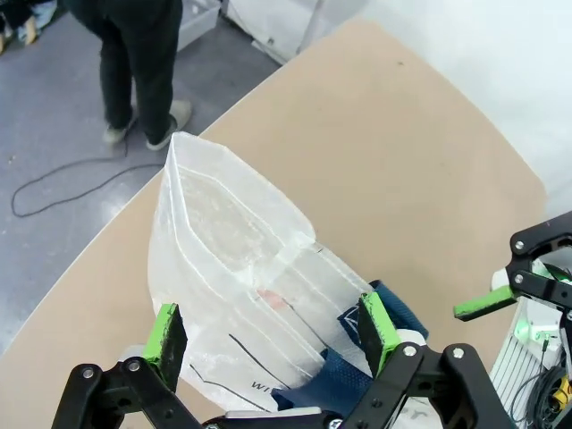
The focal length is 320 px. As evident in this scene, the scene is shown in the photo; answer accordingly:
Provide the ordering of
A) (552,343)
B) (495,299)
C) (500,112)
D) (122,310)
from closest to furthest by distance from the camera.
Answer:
(495,299) → (122,310) → (552,343) → (500,112)

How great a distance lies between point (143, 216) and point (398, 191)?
374mm

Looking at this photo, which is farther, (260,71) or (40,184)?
(260,71)

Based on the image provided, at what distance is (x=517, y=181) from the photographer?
22.78 inches

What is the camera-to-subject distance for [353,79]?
54.2cm

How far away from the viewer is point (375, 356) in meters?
0.110

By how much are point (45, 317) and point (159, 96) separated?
0.964m

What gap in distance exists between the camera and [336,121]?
0.500 metres

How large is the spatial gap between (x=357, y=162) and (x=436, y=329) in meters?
0.283

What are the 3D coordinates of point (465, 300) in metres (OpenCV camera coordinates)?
(0.289, 0.132, 0.457)

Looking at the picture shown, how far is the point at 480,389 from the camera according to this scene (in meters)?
0.072

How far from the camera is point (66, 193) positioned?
1194 millimetres

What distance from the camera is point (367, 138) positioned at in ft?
1.659

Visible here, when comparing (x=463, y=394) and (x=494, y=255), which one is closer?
(x=463, y=394)

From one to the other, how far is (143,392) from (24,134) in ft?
5.830

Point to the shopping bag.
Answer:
(223, 259)

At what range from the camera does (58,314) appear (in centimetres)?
32.3

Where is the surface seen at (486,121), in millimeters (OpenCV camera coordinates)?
(452, -218, 609)
